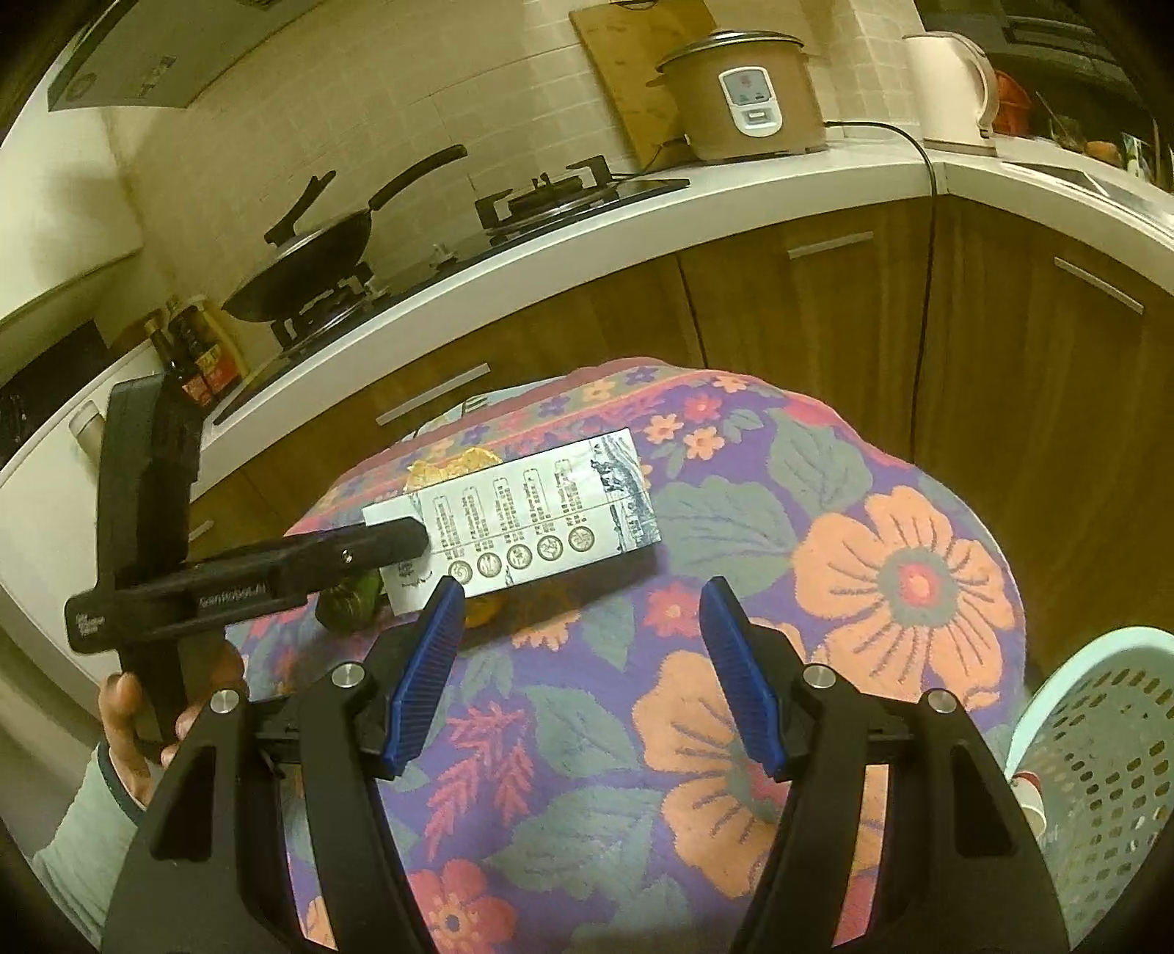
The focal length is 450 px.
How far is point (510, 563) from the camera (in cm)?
18.9
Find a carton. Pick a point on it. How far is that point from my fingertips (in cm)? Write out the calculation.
Where the fingertips would meet: at (588, 600), depth ≈ 12.9 cm
Carton: at (529, 529), depth ≈ 19.4 cm
Ahead = object depth - fingertip depth = 19.4 - 12.9 = 6.5 cm
Right of the fingertips ≈ -2.5 cm
Down from the fingertips ≈ -1.3 cm
Straight-line distance = √(ahead² + right² + down²) = √(6.5² + (-2.5)² + (-1.3)²) = 7.1 cm
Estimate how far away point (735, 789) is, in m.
0.129
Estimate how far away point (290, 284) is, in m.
0.559
